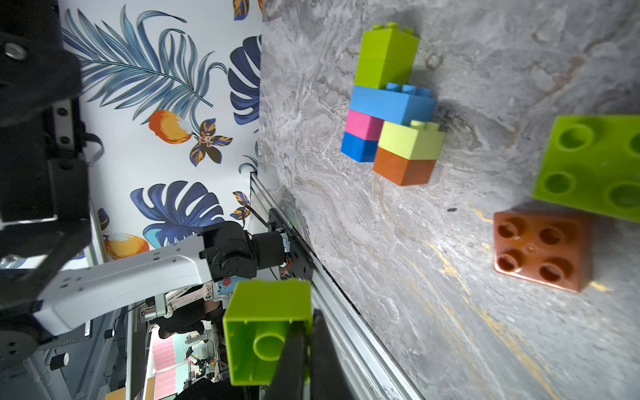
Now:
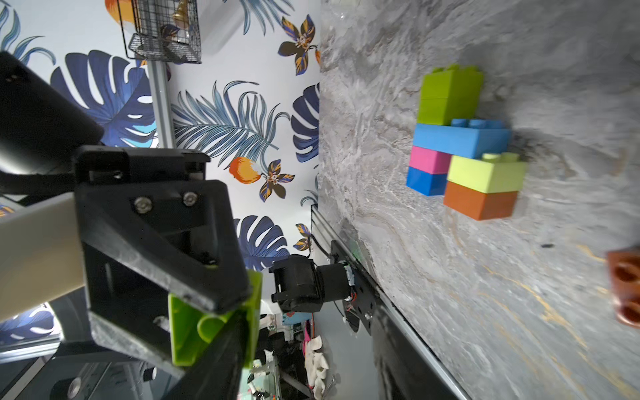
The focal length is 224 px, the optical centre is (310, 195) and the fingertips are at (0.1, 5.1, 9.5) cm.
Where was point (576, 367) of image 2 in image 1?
[460, 308]
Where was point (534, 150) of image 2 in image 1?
[452, 121]
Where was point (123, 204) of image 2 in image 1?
out of view
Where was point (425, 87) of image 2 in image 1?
[365, 45]
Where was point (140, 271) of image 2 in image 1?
out of view
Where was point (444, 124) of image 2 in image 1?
[379, 87]
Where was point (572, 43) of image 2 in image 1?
[494, 16]
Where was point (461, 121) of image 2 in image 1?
[395, 86]
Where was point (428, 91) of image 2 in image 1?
[367, 51]
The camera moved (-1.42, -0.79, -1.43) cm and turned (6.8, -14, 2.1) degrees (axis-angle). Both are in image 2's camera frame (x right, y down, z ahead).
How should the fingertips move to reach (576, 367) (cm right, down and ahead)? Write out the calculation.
Match in image 1: (460, 308)
Lens distortion: small
With the camera's turn undone = (460, 308) rotated by (-6.8, 14, -2.1) degrees = (583, 370)
Shift in x = 583 - 576 = 7 px, too small to triangulate
Depth by eye ≈ 13.5 cm
Right of the camera ≈ 16.0 cm
Down from the camera ≈ 9.6 cm
From the fingertips = (right, down, depth) - fingertips = (16.0, 9.6, 13.5) - (0.1, 5.1, 9.5) = (15.9, 4.5, 4.0) cm
Would the fingertips close on that exact spot? no
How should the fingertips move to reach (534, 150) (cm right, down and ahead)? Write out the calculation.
Match in image 1: (452, 121)
Lens distortion: small, but non-square pixels can throw off triangulation
Depth by eye ≈ 14.9 cm
Right of the camera ≈ 15.0 cm
Down from the camera ≈ -2.8 cm
From the fingertips = (right, down, depth) - fingertips = (15.0, -2.8, 14.9) - (0.1, 5.1, 9.5) = (14.9, -7.9, 5.4) cm
Would the fingertips close on that exact spot? no
